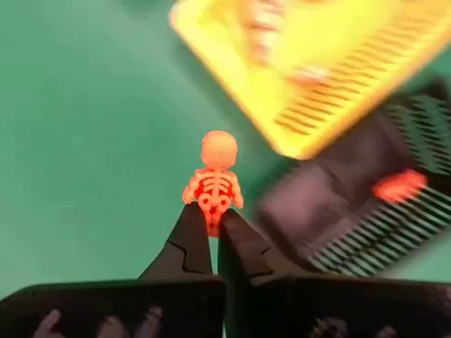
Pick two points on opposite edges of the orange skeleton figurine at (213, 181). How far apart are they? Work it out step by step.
Actual size: about 1.7 cm
Edge pixels: (194, 175), (241, 192)
Size in the image = sqrt((241 - 194)^2 + (192 - 175)^2) = 50 px
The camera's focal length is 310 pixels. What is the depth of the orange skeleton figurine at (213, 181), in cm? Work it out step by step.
Distance from the camera = focal length * actual size / size in the image = 310 * 1.7 / 50 = 10.5 cm
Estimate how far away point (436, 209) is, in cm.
23.6
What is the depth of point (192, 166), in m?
0.253
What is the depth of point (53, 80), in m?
0.231
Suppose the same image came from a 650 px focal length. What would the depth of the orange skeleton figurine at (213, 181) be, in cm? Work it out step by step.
Distance from the camera = focal length * actual size / size in the image = 650 * 1.7 / 50 = 22.1 cm
